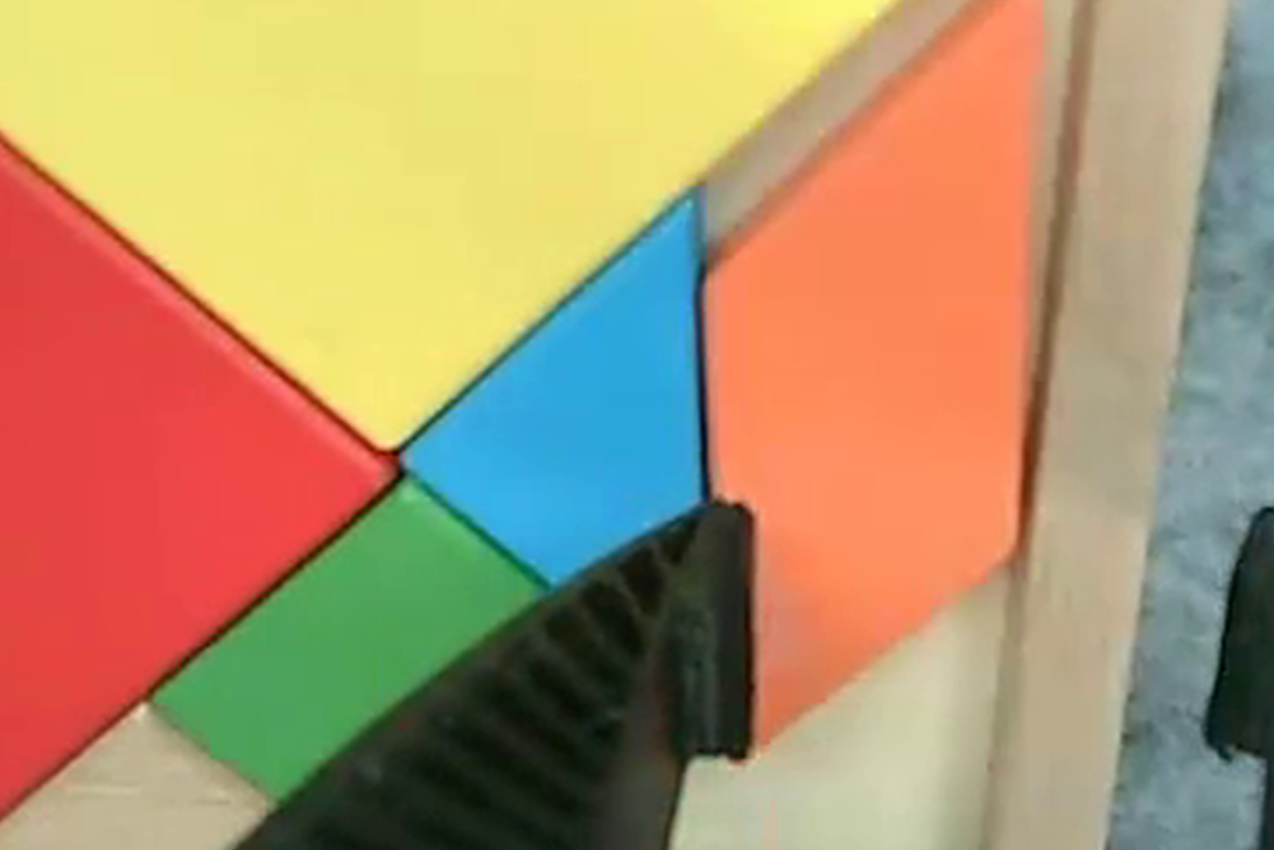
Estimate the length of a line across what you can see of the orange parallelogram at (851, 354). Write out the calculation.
Physical size ≈ 2.6 cm
Edge pixels: (705, 346), (1027, 364)
Size in the image = √((1027 - 705)² + (364 - 346)²) = 323 px
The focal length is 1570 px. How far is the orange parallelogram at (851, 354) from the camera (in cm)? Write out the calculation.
Distance = focal length × physical size / size in the image = 1570 × 2.6 / 323 = 12.6 cm
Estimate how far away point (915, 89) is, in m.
0.118
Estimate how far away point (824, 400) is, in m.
0.129
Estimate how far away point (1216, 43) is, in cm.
11.6
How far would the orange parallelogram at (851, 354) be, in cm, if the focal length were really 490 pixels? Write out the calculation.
Distance = focal length × physical size / size in the image = 490 × 2.6 / 323 = 3.9 cm
